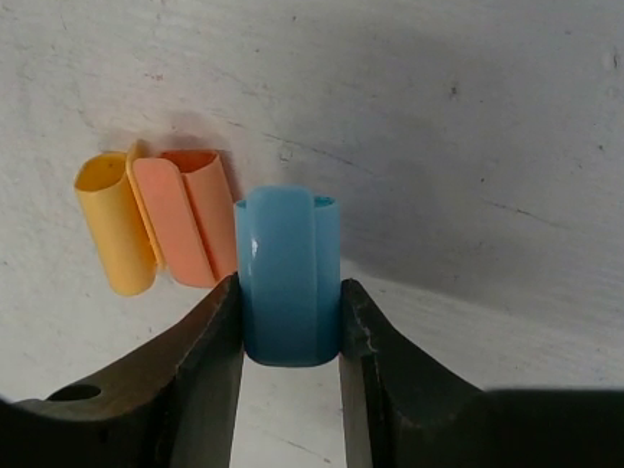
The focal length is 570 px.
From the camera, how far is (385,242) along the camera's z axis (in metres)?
0.149

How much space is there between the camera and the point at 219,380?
0.099 meters

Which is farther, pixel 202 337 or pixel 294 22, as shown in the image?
pixel 294 22

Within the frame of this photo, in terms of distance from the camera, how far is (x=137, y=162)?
0.145m

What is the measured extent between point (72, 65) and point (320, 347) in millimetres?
104

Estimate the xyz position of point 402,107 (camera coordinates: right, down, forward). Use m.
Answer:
(0.020, -0.028, 0.125)

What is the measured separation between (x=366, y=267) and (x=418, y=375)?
72 mm

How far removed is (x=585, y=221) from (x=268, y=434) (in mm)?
154

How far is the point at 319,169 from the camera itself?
14.4cm

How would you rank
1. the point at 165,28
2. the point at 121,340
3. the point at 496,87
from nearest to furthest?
the point at 496,87 → the point at 165,28 → the point at 121,340

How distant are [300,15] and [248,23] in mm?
13

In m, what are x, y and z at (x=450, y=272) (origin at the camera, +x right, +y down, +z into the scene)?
(0.036, 0.010, 0.146)

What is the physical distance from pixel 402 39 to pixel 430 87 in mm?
12

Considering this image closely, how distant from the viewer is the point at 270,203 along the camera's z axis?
0.405 feet

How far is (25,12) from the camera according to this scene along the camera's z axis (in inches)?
6.03

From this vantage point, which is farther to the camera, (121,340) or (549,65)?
(121,340)

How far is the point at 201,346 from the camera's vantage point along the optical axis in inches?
3.82

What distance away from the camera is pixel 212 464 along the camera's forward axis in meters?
0.097

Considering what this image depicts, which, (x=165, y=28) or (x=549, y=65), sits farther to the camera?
(x=165, y=28)

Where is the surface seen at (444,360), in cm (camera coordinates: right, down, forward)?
(3.9, 3.7, 16.5)

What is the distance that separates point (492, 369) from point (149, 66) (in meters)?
0.125

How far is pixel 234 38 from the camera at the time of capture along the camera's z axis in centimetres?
13.2

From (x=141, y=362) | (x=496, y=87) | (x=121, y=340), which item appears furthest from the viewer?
(x=121, y=340)
